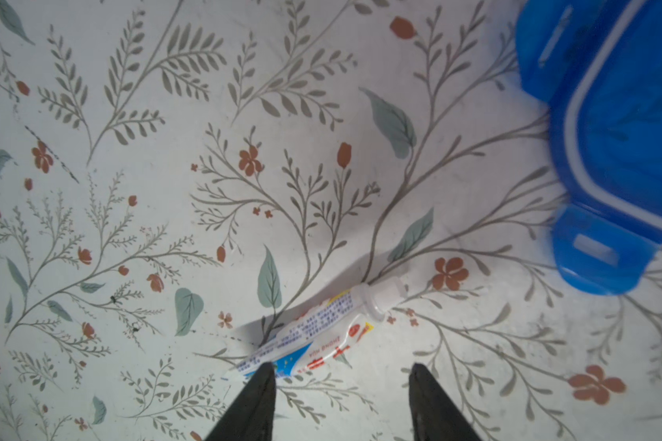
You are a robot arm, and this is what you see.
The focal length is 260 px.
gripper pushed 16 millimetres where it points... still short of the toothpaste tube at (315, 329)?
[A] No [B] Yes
B
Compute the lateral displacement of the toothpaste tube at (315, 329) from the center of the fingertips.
left: 14 millimetres
